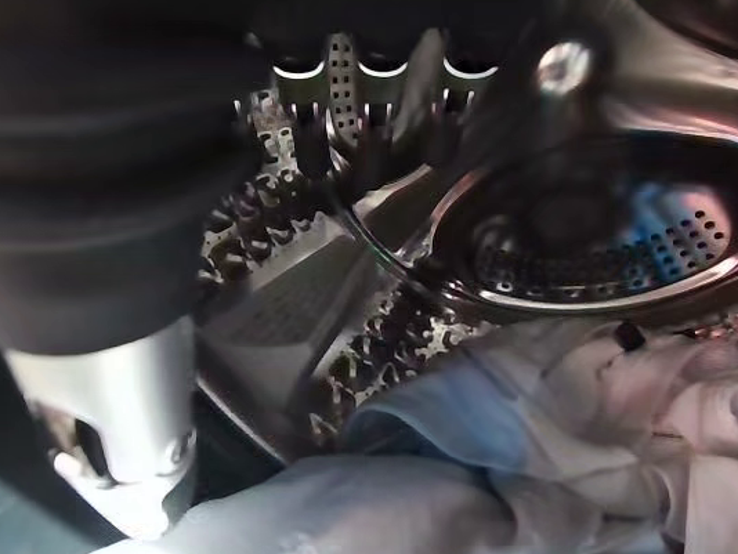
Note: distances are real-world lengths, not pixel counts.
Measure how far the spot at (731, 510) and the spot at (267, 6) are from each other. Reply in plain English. In the real scene, the spot at (731, 510) and the spot at (267, 6) are separated by 7.0in, point to point.
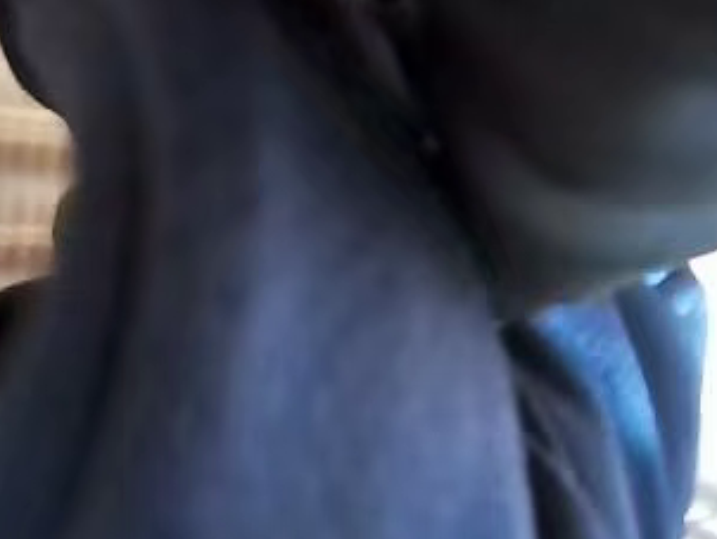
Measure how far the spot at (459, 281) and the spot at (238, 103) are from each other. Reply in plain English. In the real scene, the spot at (459, 281) and the spot at (238, 103) are separated by 1.1in, point to point.
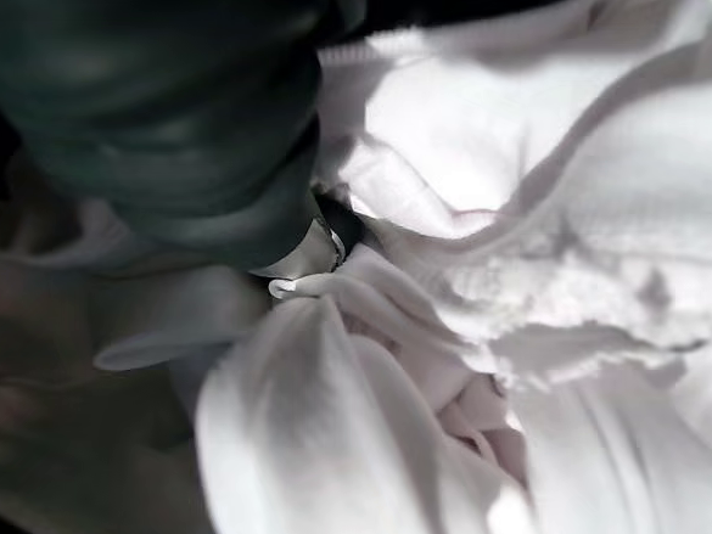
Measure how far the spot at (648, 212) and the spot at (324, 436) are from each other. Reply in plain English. In the real scene, the spot at (648, 212) and the spot at (324, 436) are separated by 2.9in, point to point.
